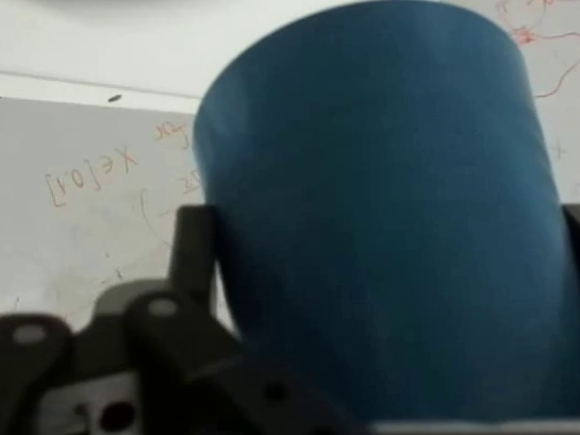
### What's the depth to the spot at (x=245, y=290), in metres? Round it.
0.14 metres

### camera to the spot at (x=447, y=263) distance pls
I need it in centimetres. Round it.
13 centimetres

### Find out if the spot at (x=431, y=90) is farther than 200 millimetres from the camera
No

